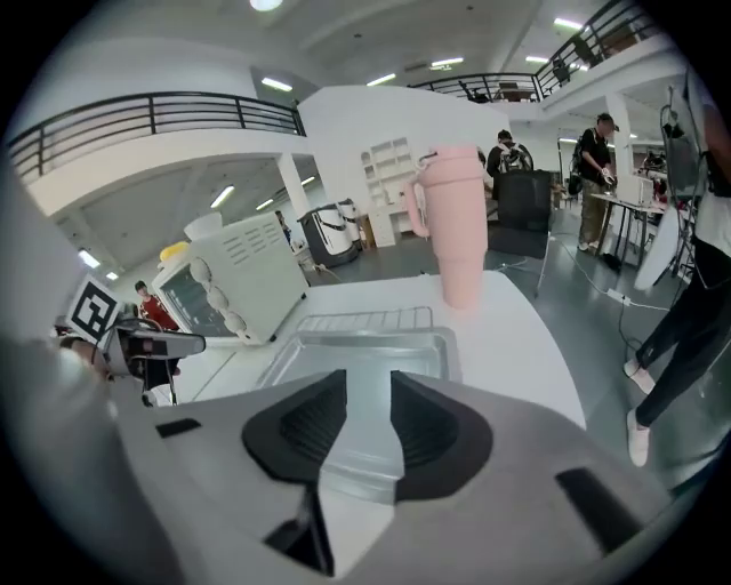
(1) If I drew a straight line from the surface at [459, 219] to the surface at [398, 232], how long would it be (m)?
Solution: 3.41
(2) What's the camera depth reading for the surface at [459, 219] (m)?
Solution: 0.21
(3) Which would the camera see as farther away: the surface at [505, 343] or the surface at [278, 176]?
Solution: surface at [278, 176]
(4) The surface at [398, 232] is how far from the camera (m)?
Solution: 3.42
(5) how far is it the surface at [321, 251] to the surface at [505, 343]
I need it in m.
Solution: 3.07
